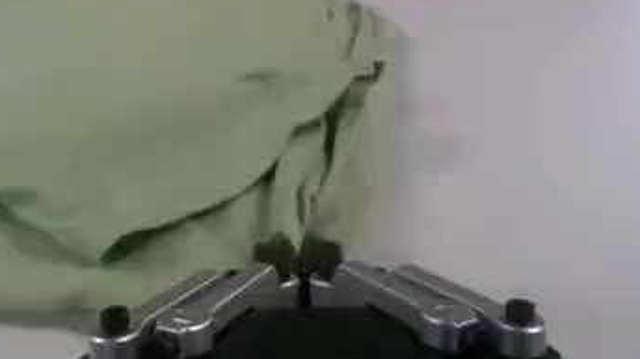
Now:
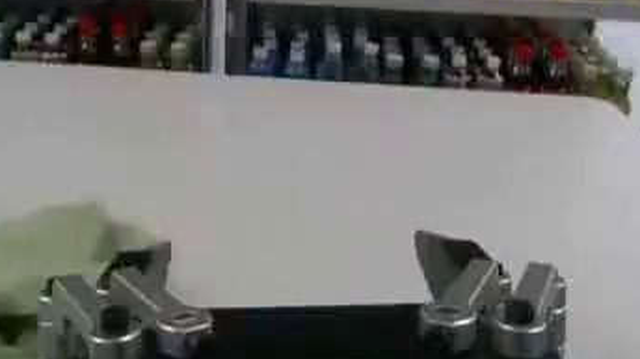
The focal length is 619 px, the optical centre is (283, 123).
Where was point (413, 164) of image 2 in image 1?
[415, 0]
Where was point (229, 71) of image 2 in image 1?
out of view
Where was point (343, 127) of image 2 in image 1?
out of view
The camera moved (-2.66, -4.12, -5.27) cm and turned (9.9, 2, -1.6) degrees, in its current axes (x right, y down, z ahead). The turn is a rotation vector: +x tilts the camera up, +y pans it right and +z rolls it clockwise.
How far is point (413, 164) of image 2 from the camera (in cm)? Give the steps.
Match in image 1: (415, 0)
Lens distortion: small
Without the rotation = (415, 0) rotated by (-9.9, -2, 1.6) degrees = (392, 112)
Disparity in y = 112 - 164 = -52 px
Pixels from centre = 112 - 123 = -11 px
Depth = (focal length · move down - pixels from centre · move ahead) / disparity = (619 · (-4.12) - (-11) · (-5.27)) / (-52) = (-2550.28 - 57.97) / (-52) = -2608.25 / (-52) = 50.2 cm
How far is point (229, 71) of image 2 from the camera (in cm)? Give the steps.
Match in image 1: out of view, so can't triangulate
Estimated depth ≈ 135.3 cm
